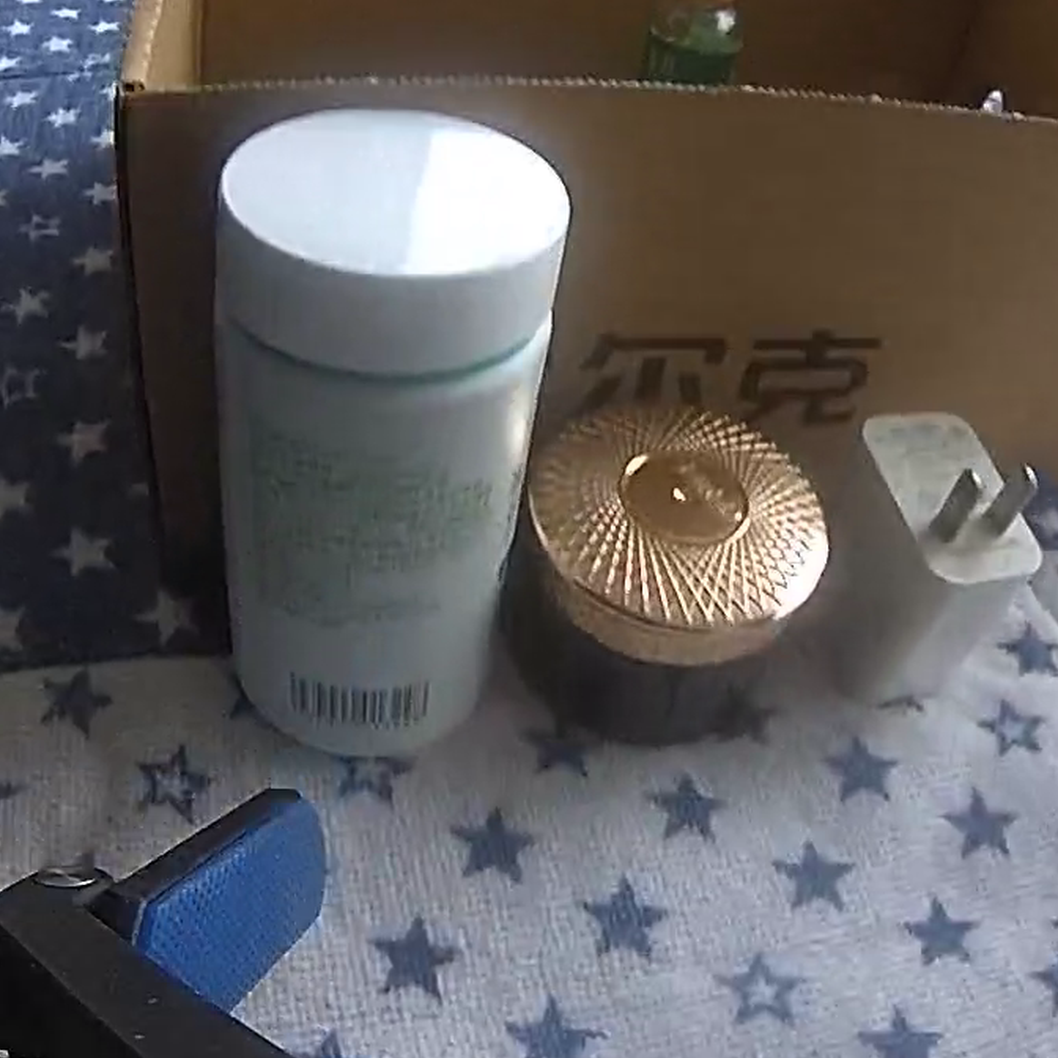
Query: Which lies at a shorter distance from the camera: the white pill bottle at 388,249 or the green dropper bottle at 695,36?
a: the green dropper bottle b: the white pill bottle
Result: b: the white pill bottle
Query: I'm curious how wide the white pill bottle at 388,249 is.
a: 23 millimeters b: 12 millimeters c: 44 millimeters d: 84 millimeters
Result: c: 44 millimeters
